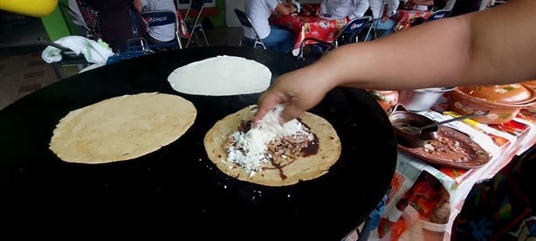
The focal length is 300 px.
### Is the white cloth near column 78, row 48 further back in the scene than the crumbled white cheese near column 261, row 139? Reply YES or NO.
YES

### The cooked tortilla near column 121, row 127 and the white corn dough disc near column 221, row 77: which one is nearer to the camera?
The cooked tortilla

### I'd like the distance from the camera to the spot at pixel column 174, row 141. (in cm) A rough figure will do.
54 centimeters

